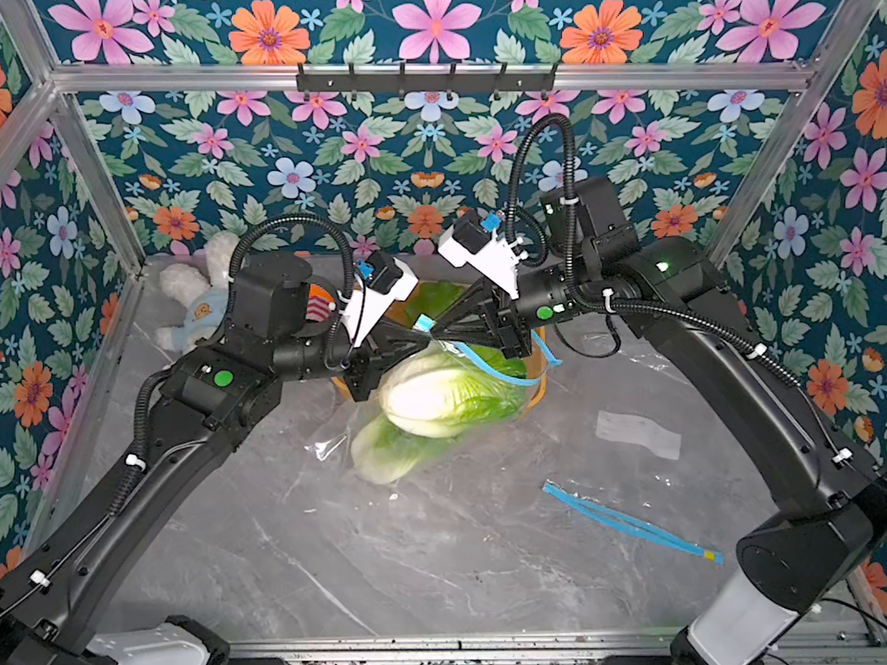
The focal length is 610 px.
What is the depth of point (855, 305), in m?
0.90
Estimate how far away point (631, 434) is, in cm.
98.1
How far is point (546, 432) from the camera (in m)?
0.98
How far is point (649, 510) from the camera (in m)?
0.89
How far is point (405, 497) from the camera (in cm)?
91.6
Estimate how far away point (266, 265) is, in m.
0.55
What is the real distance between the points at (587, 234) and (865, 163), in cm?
61.5
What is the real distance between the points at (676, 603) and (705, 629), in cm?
20.6
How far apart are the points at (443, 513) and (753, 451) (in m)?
0.51
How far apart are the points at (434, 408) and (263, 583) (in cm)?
36.7
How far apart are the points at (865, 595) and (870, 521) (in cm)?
56.2
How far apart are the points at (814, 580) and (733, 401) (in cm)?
13.8
